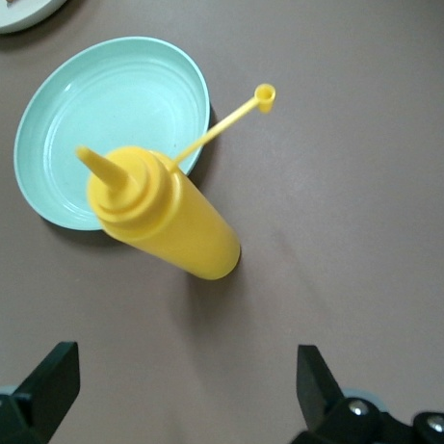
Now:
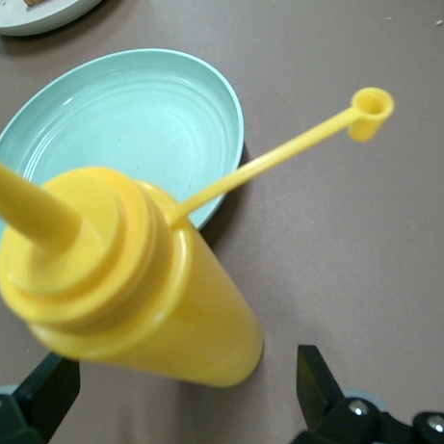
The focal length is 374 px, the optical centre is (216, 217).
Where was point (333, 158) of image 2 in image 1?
[279, 110]
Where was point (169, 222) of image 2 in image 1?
[168, 170]
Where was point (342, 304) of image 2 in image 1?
[291, 215]
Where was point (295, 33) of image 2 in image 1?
[242, 6]
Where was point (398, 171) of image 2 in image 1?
[325, 115]
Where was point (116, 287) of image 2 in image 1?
[148, 203]
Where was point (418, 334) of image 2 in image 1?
[341, 227]
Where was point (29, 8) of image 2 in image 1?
[9, 4]
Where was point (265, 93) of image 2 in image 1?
[223, 63]
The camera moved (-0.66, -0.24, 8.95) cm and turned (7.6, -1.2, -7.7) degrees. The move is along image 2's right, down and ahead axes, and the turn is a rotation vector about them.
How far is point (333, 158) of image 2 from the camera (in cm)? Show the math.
Same point in image 1: (279, 110)
Lens distortion: small
Corrected for the turn = (279, 110) rotated by (-7.6, 1.2, 7.7) degrees = (295, 171)
Parallax in x = 295 − 333 = -38 px
Pixels from centre = 295 − 216 = 79 px
Depth = (focal length × move right − pixels from centre × move ahead) ÷ parallax = (374 × (-0.66) − 79 × 8.95) ÷ (-38) = (-246.84 − 707.05) ÷ (-38) = -953.89 ÷ (-38) = 25.1 cm
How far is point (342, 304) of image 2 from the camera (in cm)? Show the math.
Same point in image 1: (291, 215)
Lens distortion: small
Corrected for the turn = (291, 215) rotated by (-7.6, 1.2, 7.7) degrees = (296, 276)
Parallax in x = 296 − 342 = -46 px
Pixels from centre = 296 − 216 = 80 px
Depth = (focal length × move right − pixels from centre × move ahead) ÷ parallax = (374 × (-0.66) − 80 × 8.95) ÷ (-46) = (-246.84 − 716) ÷ (-46) = -962.84 ÷ (-46) = 20.9 cm
